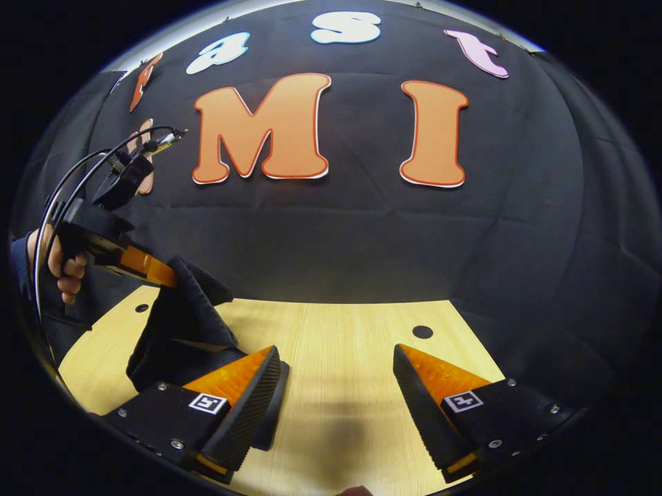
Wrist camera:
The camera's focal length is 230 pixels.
the surface at (227, 106) ↔ the surface at (405, 284) distance:
67.3 cm
the surface at (227, 106) distance to camera:
36.2 cm
estimated depth of the surface at (245, 240):
51.4 cm
the surface at (150, 297) depth (from camera):
62.8 cm
distance camera to the surface at (221, 232):
50.9 cm
depth order the surface at (314, 297) vs the surface at (367, 348) - farther:
the surface at (314, 297)
the surface at (405, 284) observed depth:
55.7 cm
